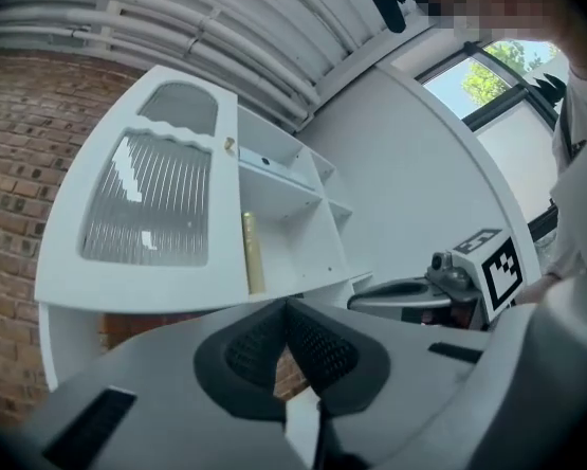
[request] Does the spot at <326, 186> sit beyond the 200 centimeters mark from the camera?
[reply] no
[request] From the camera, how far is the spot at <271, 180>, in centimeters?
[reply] 47.4 centimeters
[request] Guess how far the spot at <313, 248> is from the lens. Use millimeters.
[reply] 707 millimeters
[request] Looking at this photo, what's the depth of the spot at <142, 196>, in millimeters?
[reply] 191 millimeters
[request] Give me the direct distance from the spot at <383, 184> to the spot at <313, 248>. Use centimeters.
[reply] 72.0 centimeters
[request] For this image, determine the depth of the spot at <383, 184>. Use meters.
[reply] 0.988 meters
